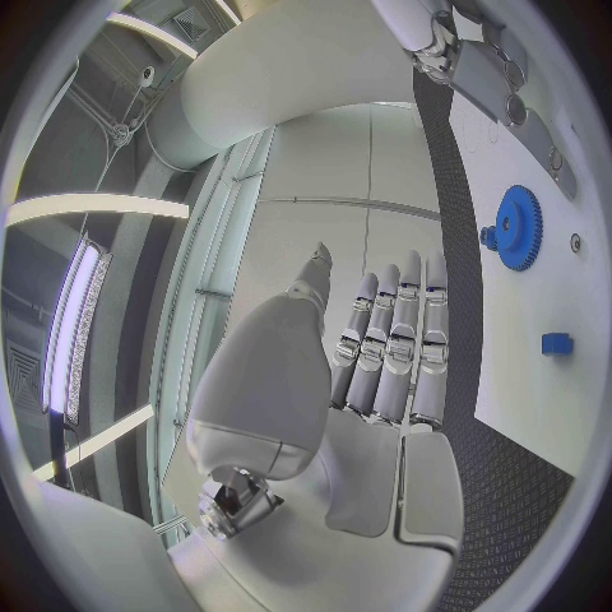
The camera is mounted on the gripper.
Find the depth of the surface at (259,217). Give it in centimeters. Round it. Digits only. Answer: 138
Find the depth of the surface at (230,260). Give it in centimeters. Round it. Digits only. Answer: 148
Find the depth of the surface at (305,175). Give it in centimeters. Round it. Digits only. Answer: 122
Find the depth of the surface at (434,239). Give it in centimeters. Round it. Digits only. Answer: 80
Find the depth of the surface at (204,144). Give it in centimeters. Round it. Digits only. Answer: 120
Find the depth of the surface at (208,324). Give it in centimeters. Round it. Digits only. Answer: 146
